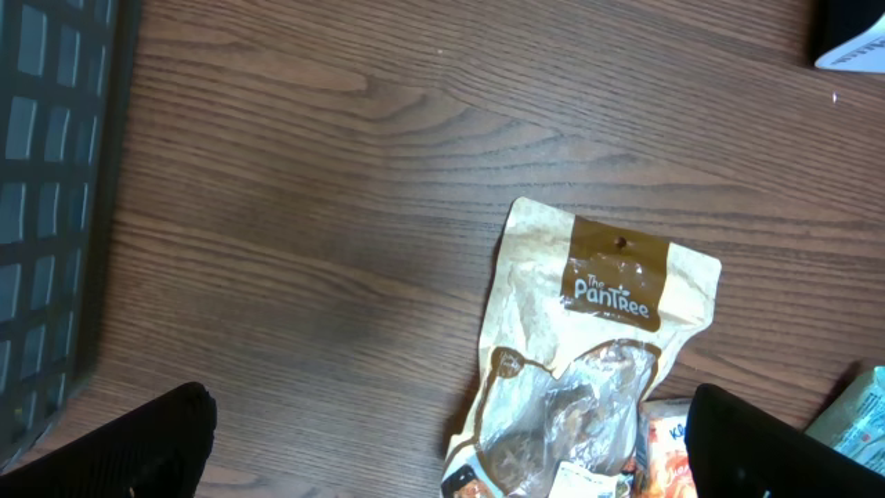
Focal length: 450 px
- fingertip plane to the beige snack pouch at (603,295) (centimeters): 17.6
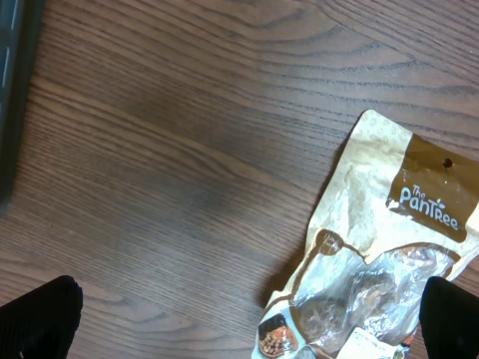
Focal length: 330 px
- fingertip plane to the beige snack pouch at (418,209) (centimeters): 13.9
